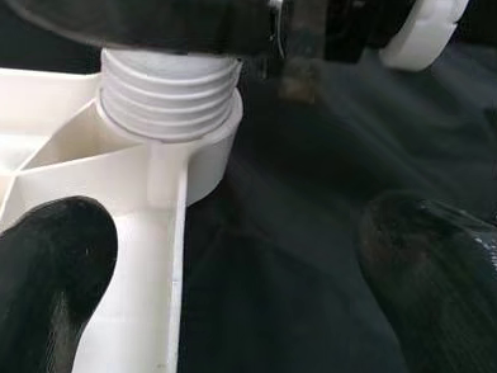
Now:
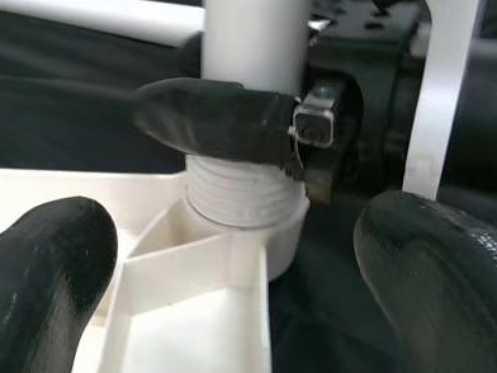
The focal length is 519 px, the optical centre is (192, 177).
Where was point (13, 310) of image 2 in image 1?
on the gripper
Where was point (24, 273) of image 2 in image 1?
on the gripper
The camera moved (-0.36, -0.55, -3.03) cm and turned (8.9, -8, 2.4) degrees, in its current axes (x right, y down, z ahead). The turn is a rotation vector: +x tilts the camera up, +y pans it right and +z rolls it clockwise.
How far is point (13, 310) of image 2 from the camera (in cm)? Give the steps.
In image 1: it moves with the camera, so can't triangulate
Depth by eye ≈ 6.2 cm
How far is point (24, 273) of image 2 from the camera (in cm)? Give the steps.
In image 1: it moves with the camera, so can't triangulate
Depth by eye ≈ 6.7 cm
